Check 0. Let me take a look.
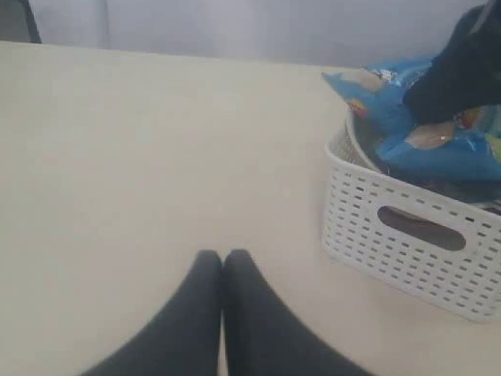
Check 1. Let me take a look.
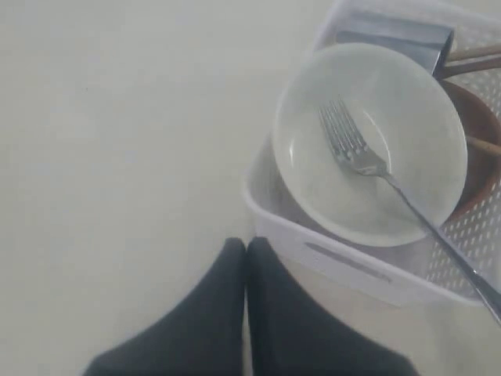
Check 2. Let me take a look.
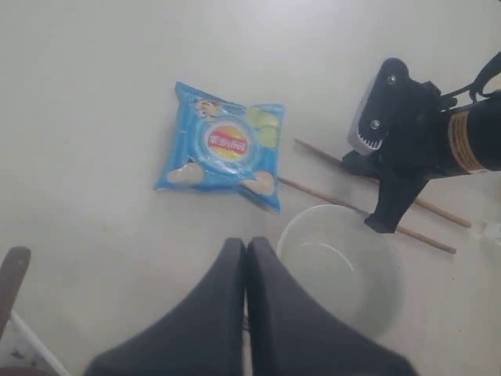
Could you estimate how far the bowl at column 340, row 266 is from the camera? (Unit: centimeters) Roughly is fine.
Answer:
39 centimeters
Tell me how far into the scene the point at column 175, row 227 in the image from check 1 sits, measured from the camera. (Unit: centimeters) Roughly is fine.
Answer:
31 centimeters
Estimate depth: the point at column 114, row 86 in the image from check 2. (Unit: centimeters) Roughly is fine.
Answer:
42 centimeters
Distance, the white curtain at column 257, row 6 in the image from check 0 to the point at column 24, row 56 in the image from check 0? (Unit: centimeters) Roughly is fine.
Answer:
34 centimeters
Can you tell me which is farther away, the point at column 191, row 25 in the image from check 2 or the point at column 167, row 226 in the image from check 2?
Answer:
the point at column 191, row 25 in the image from check 2
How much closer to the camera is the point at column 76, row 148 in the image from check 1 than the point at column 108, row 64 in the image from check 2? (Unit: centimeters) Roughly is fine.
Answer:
10 centimeters
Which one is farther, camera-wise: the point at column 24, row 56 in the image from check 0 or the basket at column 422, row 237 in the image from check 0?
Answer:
the point at column 24, row 56 in the image from check 0
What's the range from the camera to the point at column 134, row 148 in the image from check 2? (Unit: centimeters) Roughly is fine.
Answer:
40 centimeters
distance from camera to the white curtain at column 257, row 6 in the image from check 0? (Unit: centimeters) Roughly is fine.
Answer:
71 centimeters
